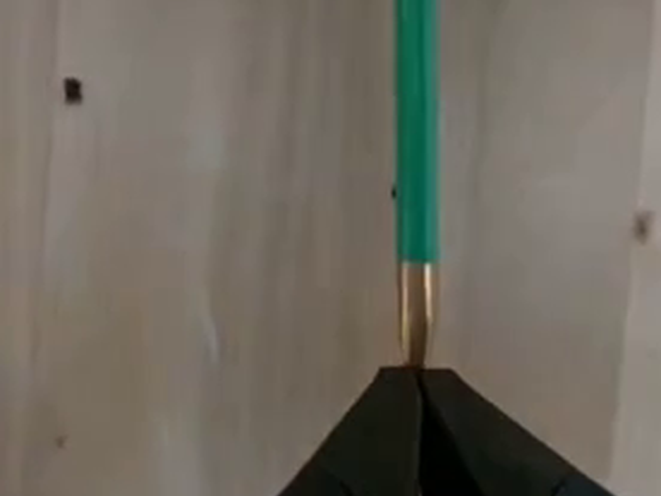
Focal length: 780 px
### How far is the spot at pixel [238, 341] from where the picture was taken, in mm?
About 119 millimeters.

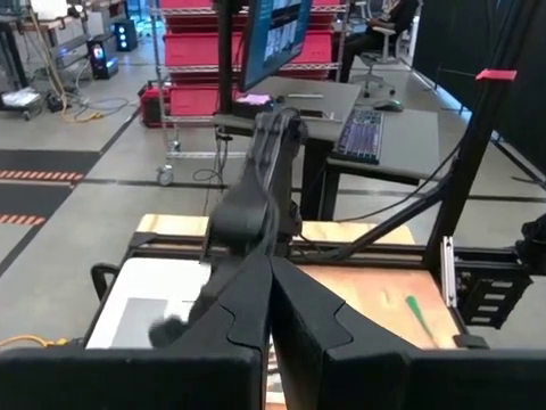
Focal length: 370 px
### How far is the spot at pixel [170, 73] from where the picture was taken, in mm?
About 2504 millimeters.

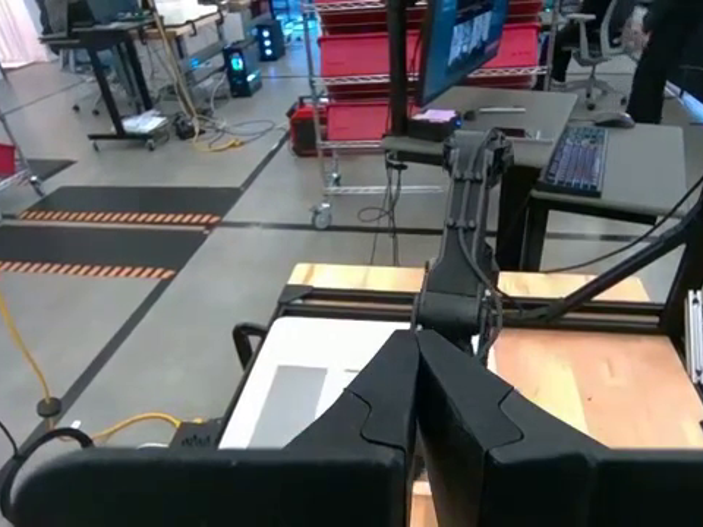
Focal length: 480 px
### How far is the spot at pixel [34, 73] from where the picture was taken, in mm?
About 5925 millimeters.

